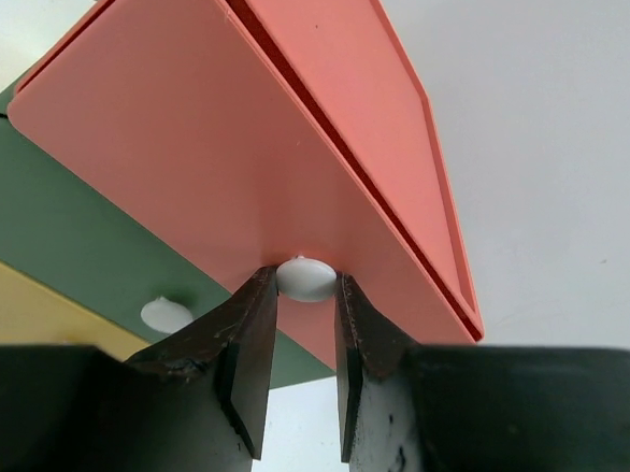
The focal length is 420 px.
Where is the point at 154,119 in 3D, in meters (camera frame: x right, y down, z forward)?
(-0.041, -0.029, 0.107)

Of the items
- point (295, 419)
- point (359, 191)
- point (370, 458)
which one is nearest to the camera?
point (370, 458)

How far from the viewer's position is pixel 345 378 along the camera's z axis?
90 millimetres

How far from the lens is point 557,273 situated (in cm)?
45.4

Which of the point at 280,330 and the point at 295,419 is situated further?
the point at 295,419

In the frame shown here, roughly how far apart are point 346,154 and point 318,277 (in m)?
0.04

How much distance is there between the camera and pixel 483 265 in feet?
1.60

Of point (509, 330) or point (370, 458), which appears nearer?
point (370, 458)

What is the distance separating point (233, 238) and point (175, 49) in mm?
61

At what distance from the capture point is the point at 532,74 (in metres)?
0.44

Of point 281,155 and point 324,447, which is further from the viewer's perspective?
point 324,447

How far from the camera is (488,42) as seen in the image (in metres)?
0.46

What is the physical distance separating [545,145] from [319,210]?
0.41 meters

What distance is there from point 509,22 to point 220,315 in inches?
18.99

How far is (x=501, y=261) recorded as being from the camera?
479 millimetres

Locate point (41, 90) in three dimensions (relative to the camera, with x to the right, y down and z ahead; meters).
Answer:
(-0.065, -0.035, 0.100)

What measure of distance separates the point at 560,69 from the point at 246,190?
0.44 metres

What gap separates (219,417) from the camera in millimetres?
66

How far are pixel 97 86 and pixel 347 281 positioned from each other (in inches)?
3.37

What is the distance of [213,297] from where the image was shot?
170 millimetres

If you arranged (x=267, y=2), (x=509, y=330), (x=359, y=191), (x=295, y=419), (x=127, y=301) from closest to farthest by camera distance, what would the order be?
(x=267, y=2)
(x=359, y=191)
(x=127, y=301)
(x=295, y=419)
(x=509, y=330)

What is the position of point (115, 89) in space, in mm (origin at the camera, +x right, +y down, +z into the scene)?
(-48, -35, 101)

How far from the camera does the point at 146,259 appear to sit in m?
0.15
